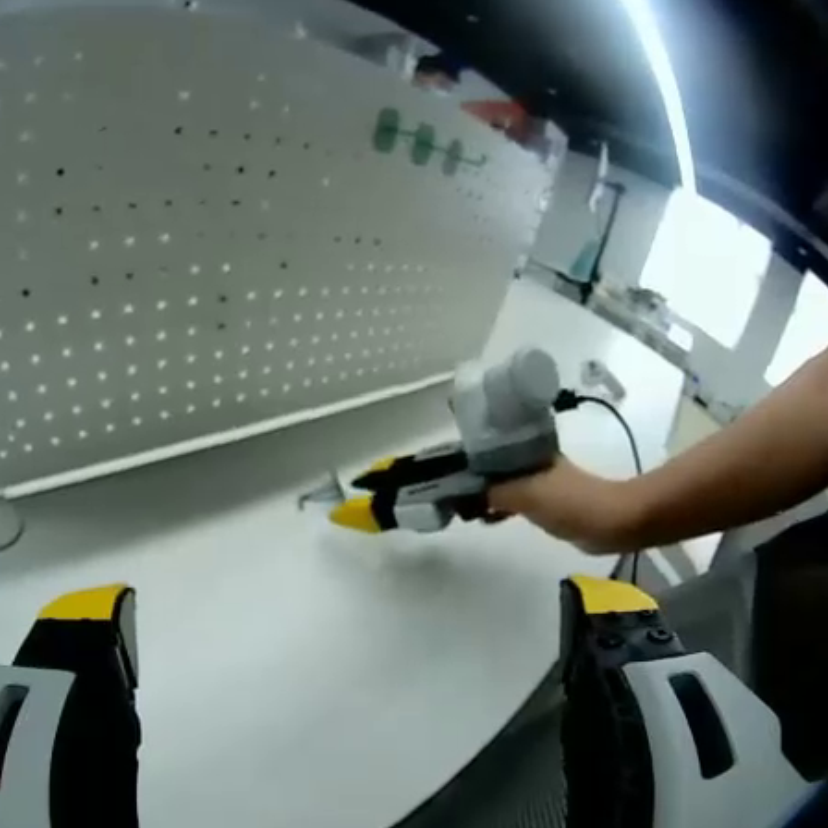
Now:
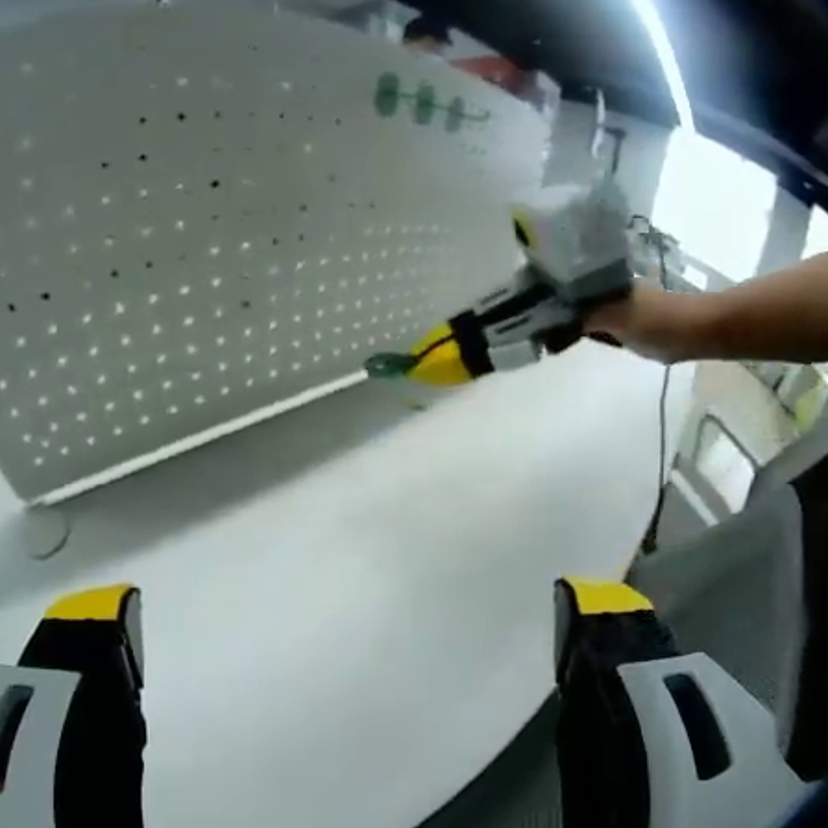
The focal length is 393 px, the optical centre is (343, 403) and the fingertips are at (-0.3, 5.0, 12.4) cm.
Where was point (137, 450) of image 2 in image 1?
[99, 456]
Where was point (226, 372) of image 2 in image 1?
[194, 390]
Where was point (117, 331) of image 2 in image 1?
[91, 336]
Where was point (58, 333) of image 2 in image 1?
[34, 330]
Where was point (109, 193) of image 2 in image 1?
[101, 197]
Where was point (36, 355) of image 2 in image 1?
[10, 349]
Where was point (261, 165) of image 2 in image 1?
[253, 188]
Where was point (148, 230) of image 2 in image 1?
[133, 239]
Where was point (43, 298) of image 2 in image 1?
[23, 294]
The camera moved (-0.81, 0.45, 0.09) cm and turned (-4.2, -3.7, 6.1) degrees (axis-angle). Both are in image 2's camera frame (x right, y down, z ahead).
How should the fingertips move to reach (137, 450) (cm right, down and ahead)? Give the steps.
Match in image 1: (99, 456)
Lens distortion: too large to triangulate
Depth: about 31.5 cm
Right of the camera: about -18.4 cm
Down from the camera: about 4.1 cm
From the fingertips = (right, down, depth) - fingertips = (-18.4, 4.1, 31.5) - (-0.3, 5.0, 12.4) = (-18.1, -0.9, 19.1) cm
Is that point where the fingertips would close? no
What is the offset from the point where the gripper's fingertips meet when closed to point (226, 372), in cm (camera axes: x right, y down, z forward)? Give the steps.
Match in image 1: (194, 390)
Lens distortion: small
Without the rotation = (194, 390) rotated by (4.2, 3.7, -6.1) degrees = (220, 376)
Parallax in x = 220 - 226 = -6 px, too small to triangulate
Depth: about 33.7 cm
Right of the camera: about -10.4 cm
Down from the camera: about -2.8 cm
From the fingertips = (right, down, depth) - fingertips = (-10.4, -2.8, 33.7) - (-0.3, 5.0, 12.4) = (-10.1, -7.8, 21.3) cm
Is that point where the fingertips would close? no
